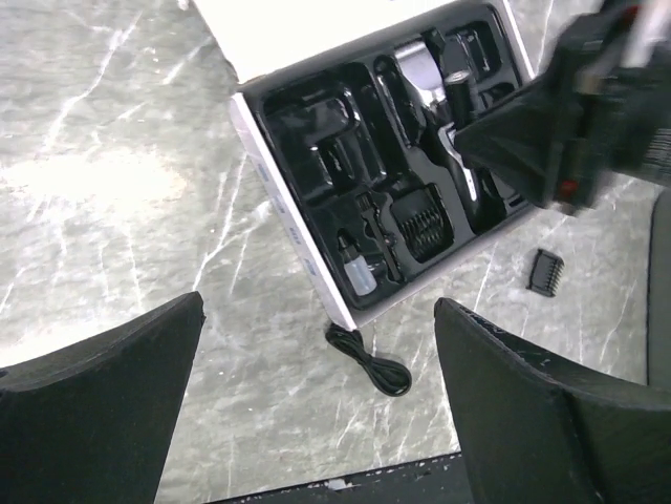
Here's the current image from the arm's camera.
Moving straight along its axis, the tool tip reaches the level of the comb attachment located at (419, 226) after 17.5 cm.
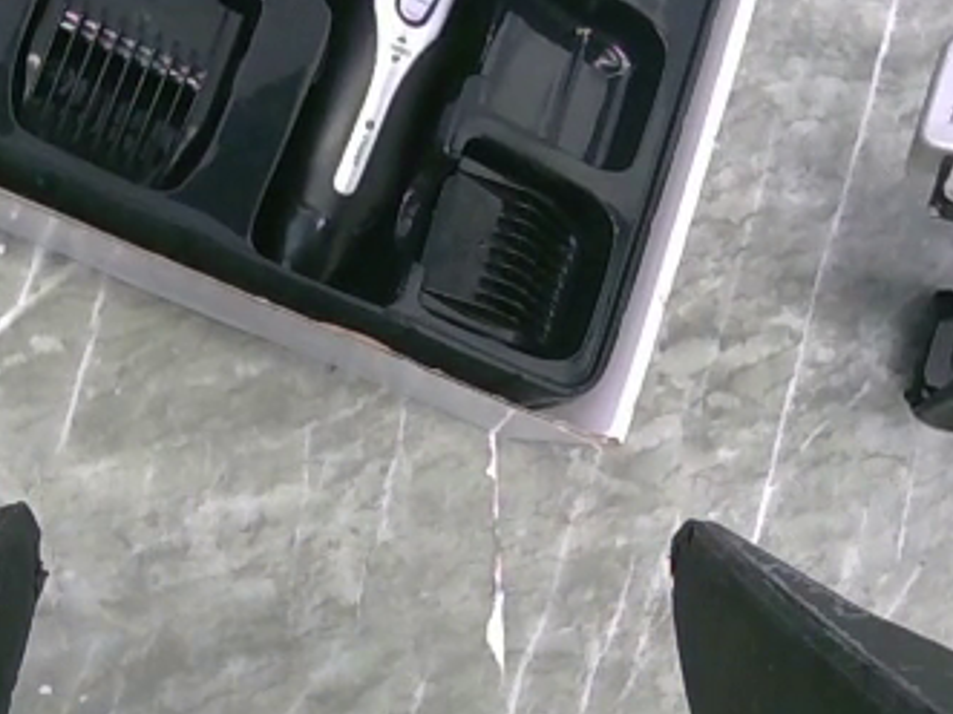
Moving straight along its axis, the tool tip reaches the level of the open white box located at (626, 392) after 13.4 cm.
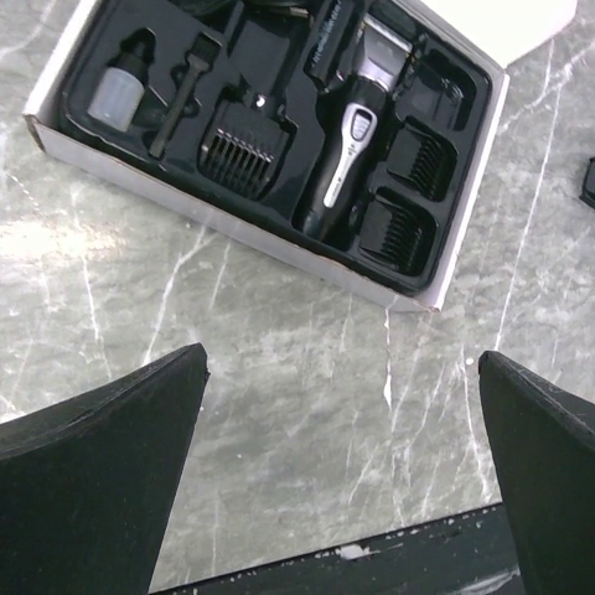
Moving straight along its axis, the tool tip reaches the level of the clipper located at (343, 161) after 20.6 cm.
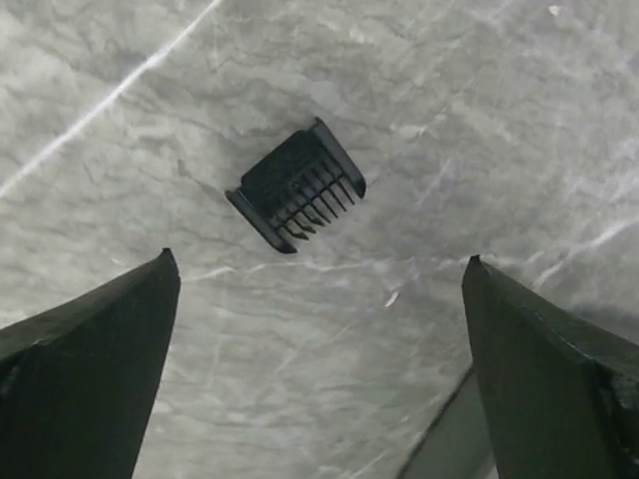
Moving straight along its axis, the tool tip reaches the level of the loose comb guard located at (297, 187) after 7.0 cm.
